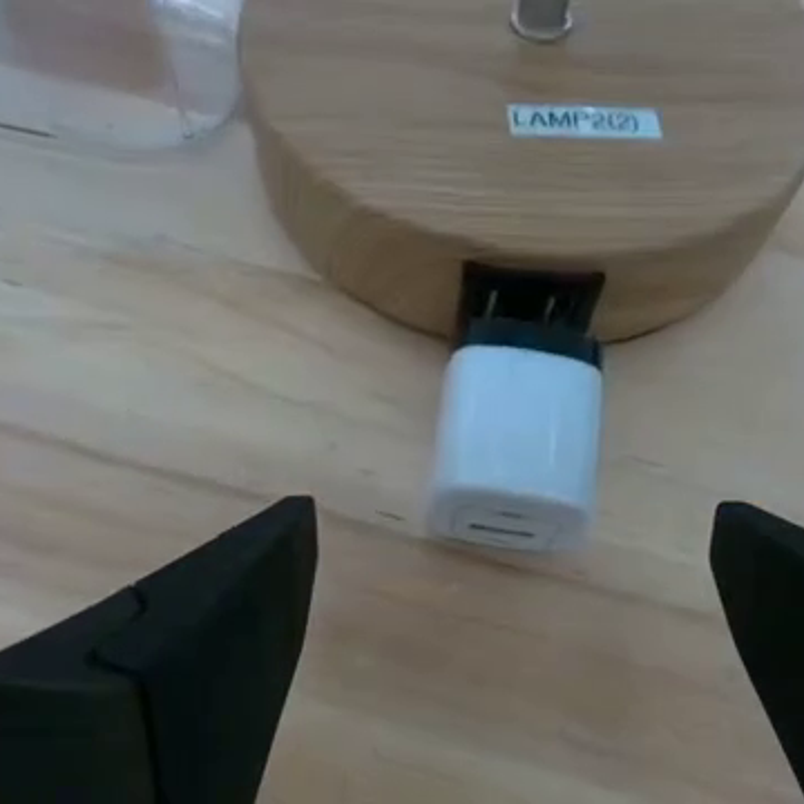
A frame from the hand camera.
the small white plug block seen at 514,447 z distance from camera:
12.6 cm
up/down move to align with the small white plug block seen at 514,447 (tool frame):
0.4 cm up
